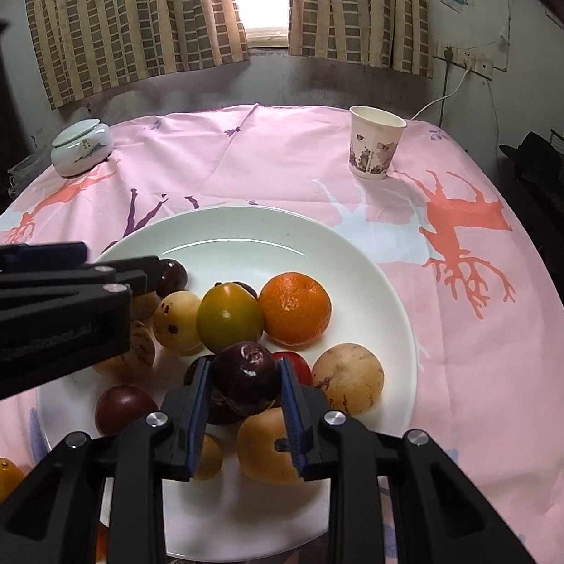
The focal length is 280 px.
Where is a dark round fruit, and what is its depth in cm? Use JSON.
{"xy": [244, 371], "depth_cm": 10.5}
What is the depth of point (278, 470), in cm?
11.6
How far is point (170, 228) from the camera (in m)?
0.234
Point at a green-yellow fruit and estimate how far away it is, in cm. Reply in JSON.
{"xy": [228, 313], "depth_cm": 14.9}
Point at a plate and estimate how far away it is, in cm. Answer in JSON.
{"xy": [231, 518], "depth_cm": 11.7}
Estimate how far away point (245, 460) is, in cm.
12.4
